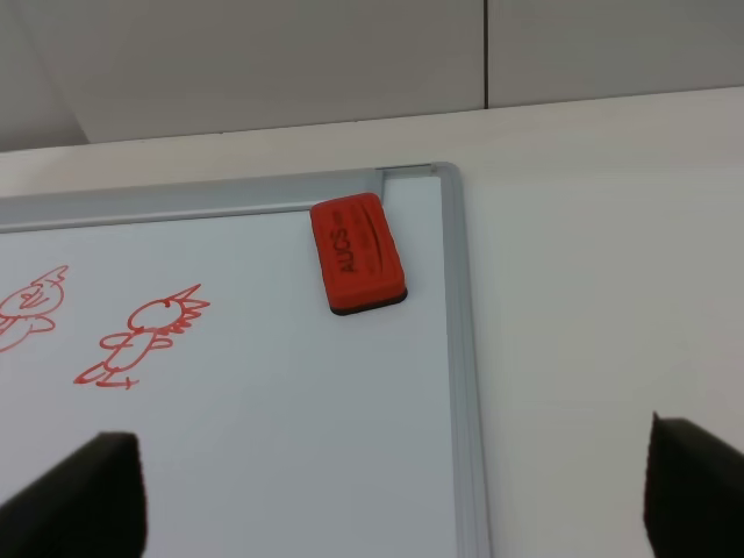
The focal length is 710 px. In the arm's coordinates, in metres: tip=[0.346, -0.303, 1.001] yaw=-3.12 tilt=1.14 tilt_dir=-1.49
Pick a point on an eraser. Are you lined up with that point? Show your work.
Eraser: pixel (358, 252)
Going straight down, the gripper lands: below the image
Error right in the image ≈ -0.037 m
Error up in the image ≈ 0.306 m
Image right, in the arm's axes = (cos(yaw), sin(yaw)) = (cos(-3.12), sin(-3.12)) = (-1.000, -0.022)
Image up, in the arm's axes = (-sin(yaw), cos(yaw)) = (0.022, -1.000)
Move = error right * image right + error up * image up = -0.037 * (-1.000, -0.022) + 0.306 * (0.022, -1.000) = (0.044, -0.305) m
Goal = tip + move = (0.346, -0.303) + (0.044, -0.305) = (0.390, -0.608) m
Length of the move = sqrt(0.044^2 + (-0.305)^2) = 0.308 m
Lined up (within 0.02 m)? 0.308 >= 0.02, so no
